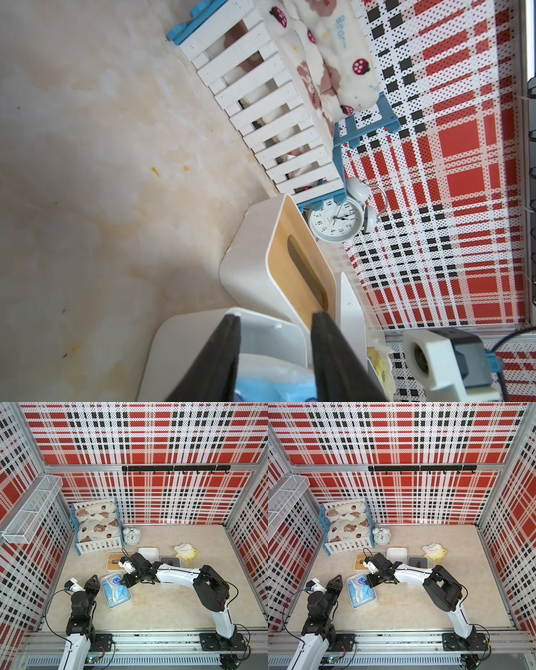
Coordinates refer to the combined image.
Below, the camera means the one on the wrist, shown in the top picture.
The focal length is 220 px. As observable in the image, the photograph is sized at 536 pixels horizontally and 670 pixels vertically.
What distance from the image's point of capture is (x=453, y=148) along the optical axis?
524mm

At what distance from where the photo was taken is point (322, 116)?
40.4cm

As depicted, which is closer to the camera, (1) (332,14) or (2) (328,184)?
(2) (328,184)

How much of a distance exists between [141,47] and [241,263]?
0.710 feet

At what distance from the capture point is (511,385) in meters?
0.65

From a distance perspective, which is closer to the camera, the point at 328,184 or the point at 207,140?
the point at 207,140

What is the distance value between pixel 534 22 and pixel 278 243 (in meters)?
0.54

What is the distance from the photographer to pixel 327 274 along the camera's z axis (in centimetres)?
33.1

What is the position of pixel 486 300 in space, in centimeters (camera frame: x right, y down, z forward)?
(70.6, 30.1, 71.3)

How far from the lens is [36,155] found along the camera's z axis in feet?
0.44

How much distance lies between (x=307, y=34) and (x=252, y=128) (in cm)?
24.7

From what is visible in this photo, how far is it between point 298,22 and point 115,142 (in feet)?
1.31

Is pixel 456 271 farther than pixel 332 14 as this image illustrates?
Yes

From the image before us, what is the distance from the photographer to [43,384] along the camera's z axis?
0.11 metres

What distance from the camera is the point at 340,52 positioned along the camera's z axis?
0.43 m

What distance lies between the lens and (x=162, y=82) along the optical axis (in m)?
0.23

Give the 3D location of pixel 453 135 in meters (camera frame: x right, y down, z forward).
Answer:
(0.431, -0.142, 0.511)

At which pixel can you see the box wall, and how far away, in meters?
(192, 334), 0.141 meters
